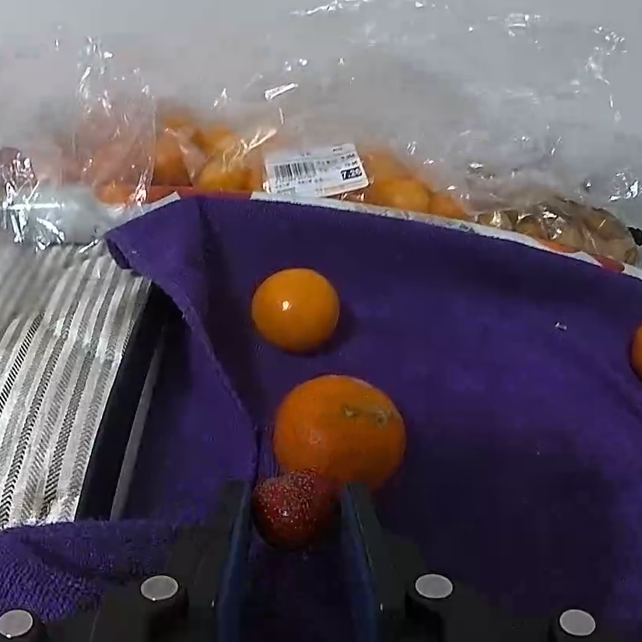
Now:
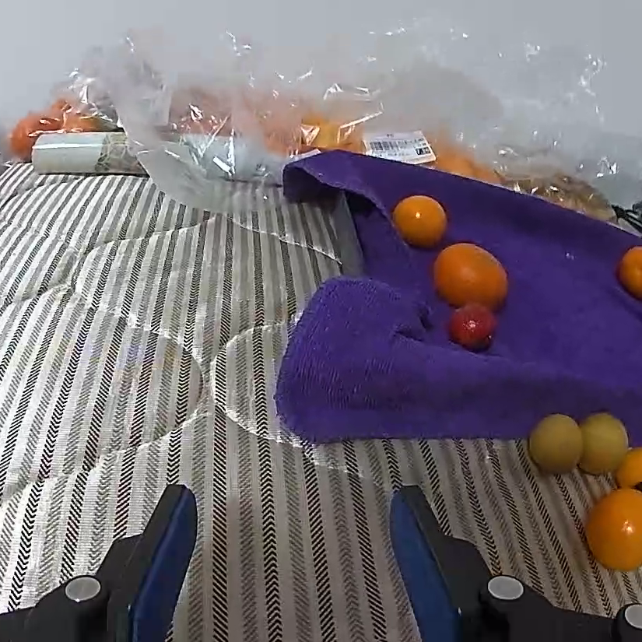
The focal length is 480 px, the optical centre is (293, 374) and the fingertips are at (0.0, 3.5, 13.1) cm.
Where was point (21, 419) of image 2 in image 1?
out of view
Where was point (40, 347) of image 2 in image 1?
out of view
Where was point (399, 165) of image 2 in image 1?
[287, 210]
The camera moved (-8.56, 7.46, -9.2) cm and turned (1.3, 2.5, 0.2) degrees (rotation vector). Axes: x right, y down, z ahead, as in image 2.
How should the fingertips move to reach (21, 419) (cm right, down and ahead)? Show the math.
In image 1: out of view, so can't triangulate
Depth by eye: about 15.8 cm
Right of the camera: about -10.2 cm
Down from the camera: about 1.7 cm
From the fingertips = (right, down, depth) - fingertips = (-10.2, 1.7, 15.8) - (0.0, 3.5, 13.1) = (-10.2, -1.8, 2.7) cm
If I closed now, would that point be between the fingertips? no
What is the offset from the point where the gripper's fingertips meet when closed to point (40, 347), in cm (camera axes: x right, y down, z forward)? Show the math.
In image 1: out of view, so can't triangulate
Depth by eye: about 18.5 cm
Right of the camera: about -10.9 cm
Down from the camera: about -1.1 cm
From the fingertips = (right, down, depth) - fingertips = (-10.9, -1.1, 18.5) - (0.0, 3.5, 13.1) = (-10.9, -4.6, 5.4) cm
If I closed now, would that point be between the fingertips? no
